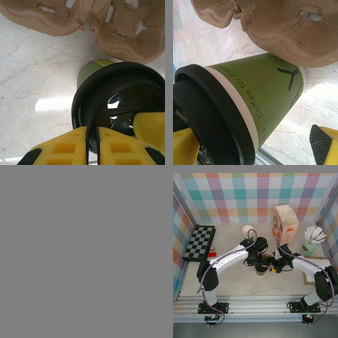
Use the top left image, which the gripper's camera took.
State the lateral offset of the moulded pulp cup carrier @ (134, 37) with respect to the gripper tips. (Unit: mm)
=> 65 mm right
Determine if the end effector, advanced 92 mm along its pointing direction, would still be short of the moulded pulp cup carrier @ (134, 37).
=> Yes
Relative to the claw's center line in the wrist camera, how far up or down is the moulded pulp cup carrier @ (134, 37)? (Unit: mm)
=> 44 mm up
